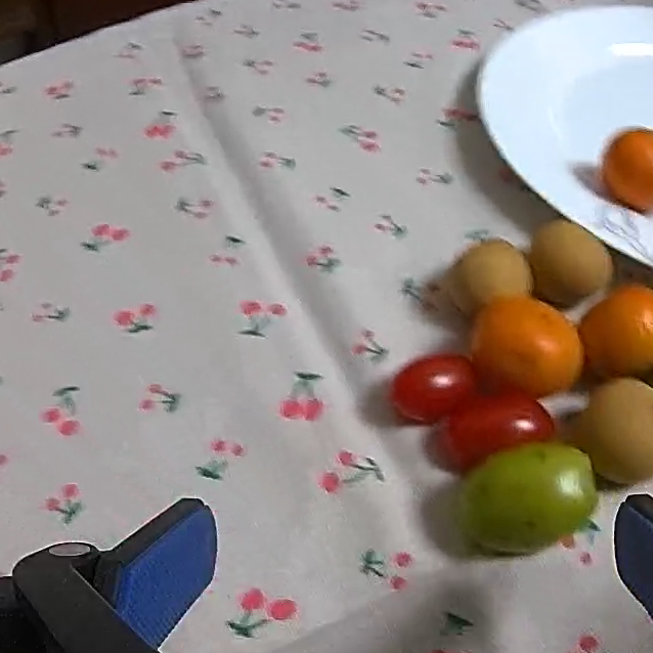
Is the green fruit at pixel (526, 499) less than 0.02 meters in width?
no
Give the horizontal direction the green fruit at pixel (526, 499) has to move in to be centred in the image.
left
